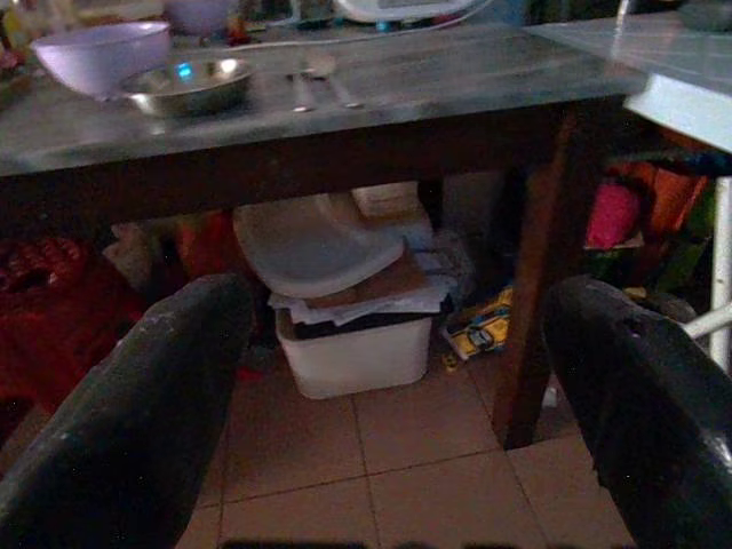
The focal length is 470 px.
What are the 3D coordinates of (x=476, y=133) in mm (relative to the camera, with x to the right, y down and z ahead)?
(116, -155, 512)

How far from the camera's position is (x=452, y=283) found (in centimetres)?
102.3

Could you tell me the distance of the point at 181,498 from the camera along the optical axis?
0.07 m

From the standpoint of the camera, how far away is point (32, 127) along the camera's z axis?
49.4 cm

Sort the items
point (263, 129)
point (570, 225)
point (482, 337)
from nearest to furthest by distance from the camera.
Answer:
1. point (263, 129)
2. point (570, 225)
3. point (482, 337)

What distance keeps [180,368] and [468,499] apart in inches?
35.49

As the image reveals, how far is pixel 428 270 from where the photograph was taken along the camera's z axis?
1.04 meters

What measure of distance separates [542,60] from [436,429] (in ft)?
2.30

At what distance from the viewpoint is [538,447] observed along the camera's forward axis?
0.92 metres

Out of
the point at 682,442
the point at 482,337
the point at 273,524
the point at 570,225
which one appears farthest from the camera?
the point at 482,337

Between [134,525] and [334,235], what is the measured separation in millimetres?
946

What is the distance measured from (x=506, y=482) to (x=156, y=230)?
0.91 meters

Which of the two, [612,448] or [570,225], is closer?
[612,448]

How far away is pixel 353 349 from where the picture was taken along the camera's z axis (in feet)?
3.22

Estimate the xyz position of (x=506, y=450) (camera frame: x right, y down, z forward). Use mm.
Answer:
(267, 350, 915)

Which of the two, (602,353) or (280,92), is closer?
(602,353)

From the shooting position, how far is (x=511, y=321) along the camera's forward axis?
2.542 ft

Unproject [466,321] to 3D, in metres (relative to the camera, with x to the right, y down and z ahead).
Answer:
(0.230, 0.117, 1.123)

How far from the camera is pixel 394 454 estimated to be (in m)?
0.91

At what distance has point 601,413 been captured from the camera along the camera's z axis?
0.08 m

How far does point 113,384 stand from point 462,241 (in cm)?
116.0

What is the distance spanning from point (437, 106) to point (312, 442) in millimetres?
707

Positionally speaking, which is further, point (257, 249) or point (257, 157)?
point (257, 249)
